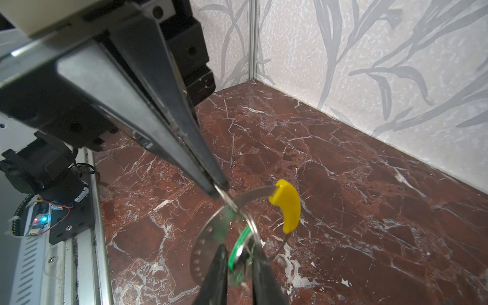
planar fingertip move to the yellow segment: 3.8 cm right and 0.4 cm up
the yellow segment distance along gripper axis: 2.8 cm
